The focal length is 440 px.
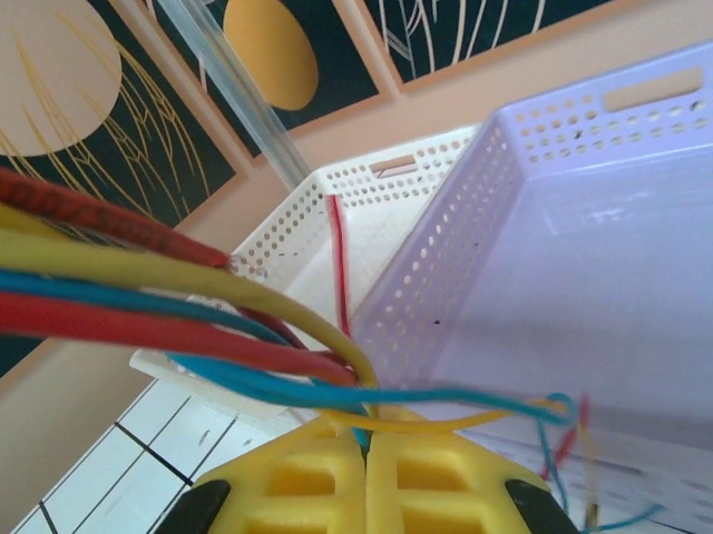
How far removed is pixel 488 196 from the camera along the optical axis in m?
0.40

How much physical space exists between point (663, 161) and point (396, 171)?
261mm

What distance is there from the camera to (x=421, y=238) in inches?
12.77

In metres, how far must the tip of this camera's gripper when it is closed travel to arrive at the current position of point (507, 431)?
0.10

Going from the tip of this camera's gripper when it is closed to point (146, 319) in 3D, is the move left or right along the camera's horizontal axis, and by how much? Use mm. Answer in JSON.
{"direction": "left", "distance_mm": 30}

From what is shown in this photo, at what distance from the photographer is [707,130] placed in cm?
34.4

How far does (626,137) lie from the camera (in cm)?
37.7

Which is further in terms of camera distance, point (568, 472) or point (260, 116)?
point (260, 116)

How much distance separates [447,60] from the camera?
0.52m

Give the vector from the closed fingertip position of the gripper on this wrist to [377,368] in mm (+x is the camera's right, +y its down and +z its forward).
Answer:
(11, 28, 188)

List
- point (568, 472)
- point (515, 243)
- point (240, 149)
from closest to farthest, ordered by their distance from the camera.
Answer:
point (568, 472) → point (515, 243) → point (240, 149)

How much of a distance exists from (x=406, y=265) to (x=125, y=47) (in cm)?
56.5

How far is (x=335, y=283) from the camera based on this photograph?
0.49 m

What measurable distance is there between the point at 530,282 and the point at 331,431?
293 mm

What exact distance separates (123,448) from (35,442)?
0.495 ft

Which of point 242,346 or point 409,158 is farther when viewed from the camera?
point 409,158

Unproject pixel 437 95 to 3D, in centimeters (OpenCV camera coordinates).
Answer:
(10.4, -22.7, 56.2)

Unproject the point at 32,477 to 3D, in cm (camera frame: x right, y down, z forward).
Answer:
(-38.7, 24.7, 52.2)

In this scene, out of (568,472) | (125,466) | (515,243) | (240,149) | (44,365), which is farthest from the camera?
(240,149)

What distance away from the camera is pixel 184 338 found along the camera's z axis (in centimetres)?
6.1

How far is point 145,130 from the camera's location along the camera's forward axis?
2.071 feet

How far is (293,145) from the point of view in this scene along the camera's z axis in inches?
30.35

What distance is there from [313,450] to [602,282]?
292 millimetres

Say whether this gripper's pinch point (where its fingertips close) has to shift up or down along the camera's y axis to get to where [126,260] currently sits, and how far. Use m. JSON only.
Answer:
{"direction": "up", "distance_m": 0.036}

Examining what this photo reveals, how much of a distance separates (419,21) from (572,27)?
167 millimetres

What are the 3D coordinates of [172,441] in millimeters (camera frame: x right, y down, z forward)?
(-182, 168, 432)

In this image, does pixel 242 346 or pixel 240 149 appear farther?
pixel 240 149
